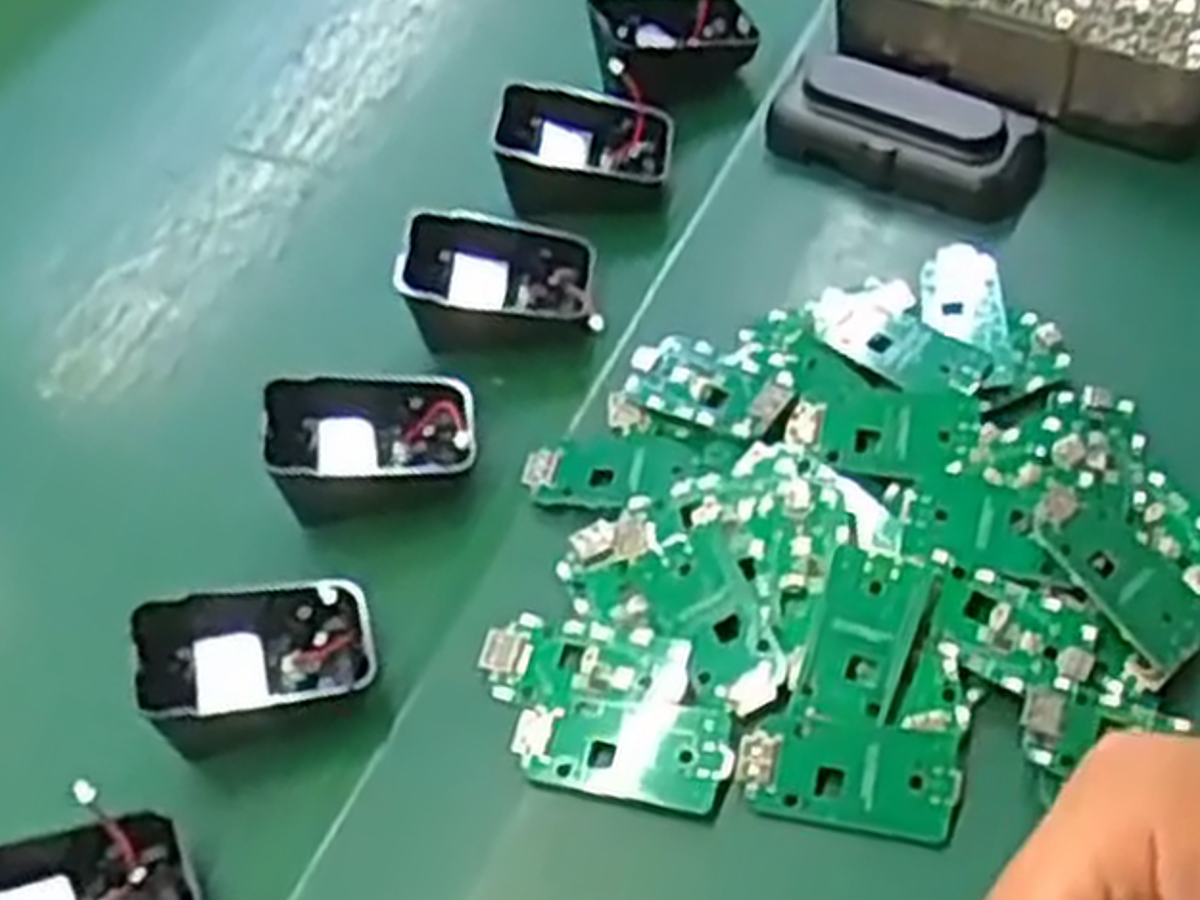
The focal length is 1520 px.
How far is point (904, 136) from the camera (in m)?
0.58
